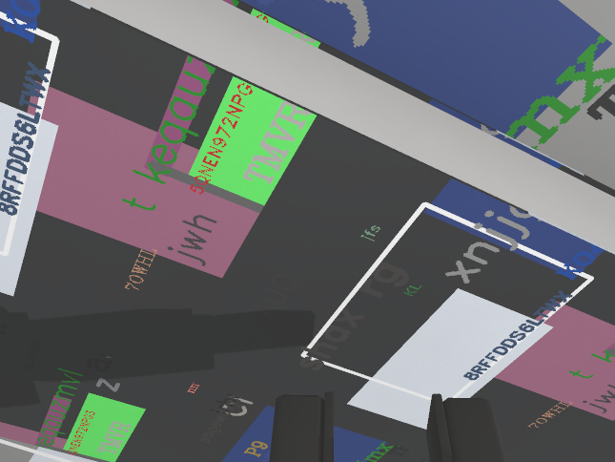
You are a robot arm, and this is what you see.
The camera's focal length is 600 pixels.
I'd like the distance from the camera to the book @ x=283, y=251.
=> 13.8 centimeters.
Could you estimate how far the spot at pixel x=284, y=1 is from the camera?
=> 13.6 centimeters.
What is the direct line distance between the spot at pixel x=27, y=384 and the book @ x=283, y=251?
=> 9.3 centimeters.
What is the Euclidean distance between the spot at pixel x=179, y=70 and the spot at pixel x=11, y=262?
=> 6.8 centimeters.
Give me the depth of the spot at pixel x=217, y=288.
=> 14.7 centimeters.
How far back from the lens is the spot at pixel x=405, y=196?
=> 12.6 centimeters.
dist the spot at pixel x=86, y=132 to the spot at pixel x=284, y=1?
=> 5.3 centimeters.
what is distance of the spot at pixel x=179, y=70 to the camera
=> 11.0 centimeters.
